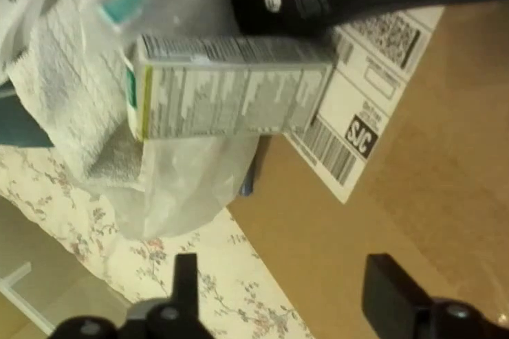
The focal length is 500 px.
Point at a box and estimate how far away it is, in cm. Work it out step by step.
Position in the image: (224, 85)
Edges: (229, 135), (230, 36)
Span in pixels = √((230 - 229)² + (135 - 36)²) = 99 px
Physical span ≈ 5.4 cm
Distance = focal length · physical span / span in pixels = 500 · 5.4 / 99 = 27.3 cm
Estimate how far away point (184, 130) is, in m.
0.273
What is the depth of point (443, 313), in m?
0.123
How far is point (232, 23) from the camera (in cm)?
27.4
